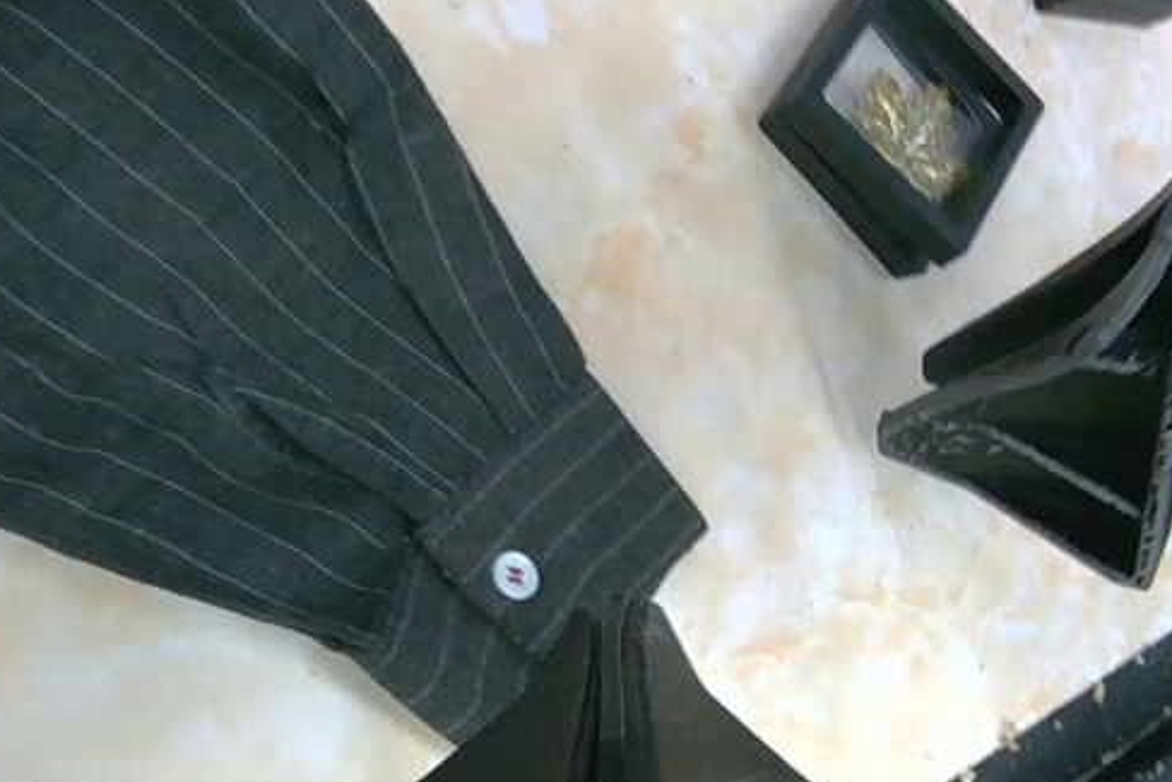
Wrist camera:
> With pixel columns counted from the left edge, is the centre column minus the shirt @ (x=37, y=160)'s column negative or positive?
Positive.
> For a grab at the centre of this view, which way should the robot correct to get the shirt @ (x=37, y=160), right or left?
Left.
